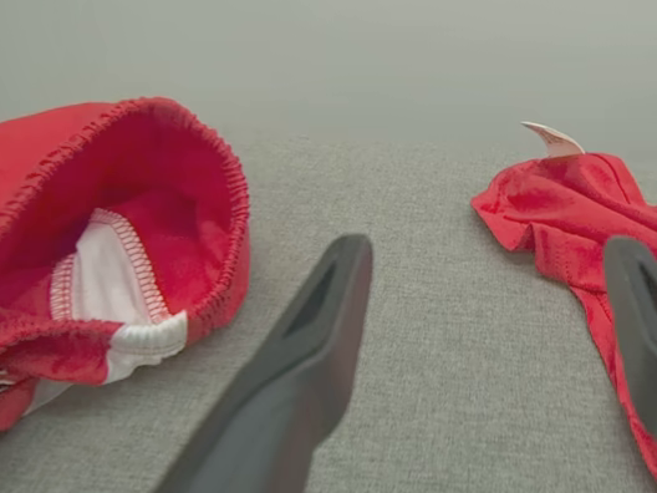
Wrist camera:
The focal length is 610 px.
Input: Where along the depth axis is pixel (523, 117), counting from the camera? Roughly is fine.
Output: 71 centimetres
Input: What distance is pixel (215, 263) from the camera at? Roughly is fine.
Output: 27 centimetres
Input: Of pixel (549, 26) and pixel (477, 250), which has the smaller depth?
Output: Pixel (477, 250)
